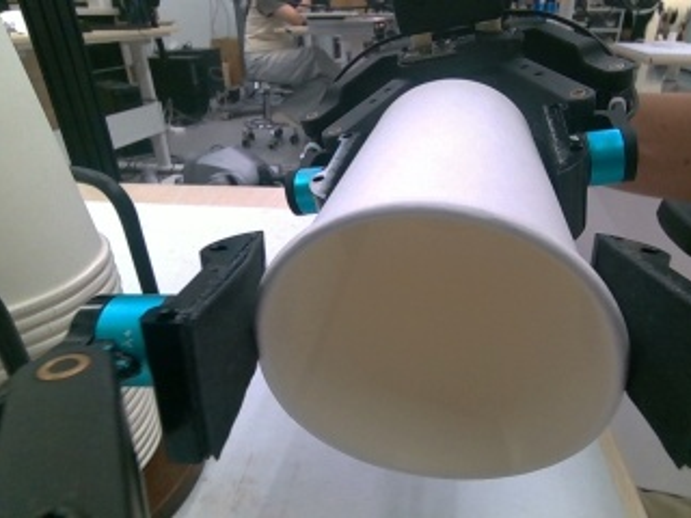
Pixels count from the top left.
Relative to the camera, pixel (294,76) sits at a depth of 330.7 cm.
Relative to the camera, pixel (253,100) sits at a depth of 354.4 cm.
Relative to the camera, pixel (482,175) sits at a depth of 7.9 cm.
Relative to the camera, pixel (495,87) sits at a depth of 16.2 cm.
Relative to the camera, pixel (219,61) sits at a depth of 356.2 cm.
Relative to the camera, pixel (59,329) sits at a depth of 16.3 cm.
